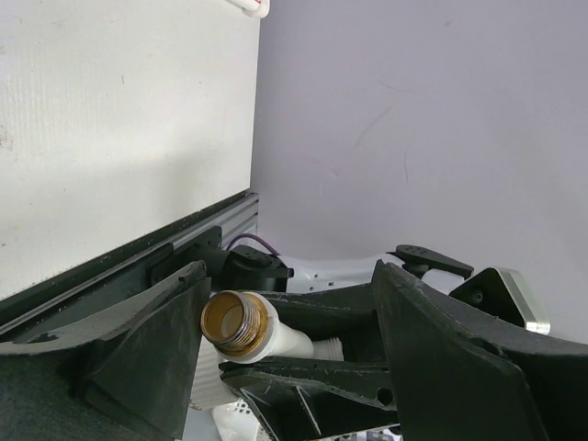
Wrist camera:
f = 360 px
How far from the spot at pixel [508, 20] is the spot at pixel [411, 173] (millimeters)? Leave out the unit.
=> 290
distance camera the spot at pixel [411, 173]
Answer in millimeters. Leave out the unit.
=> 691
What's the depth to the spot at pixel [525, 342] (millimeters)? Leave out the unit.
=> 69
What's the depth of the spot at pixel [488, 419] in this frame (millimeters)? Leave out the unit.
=> 67
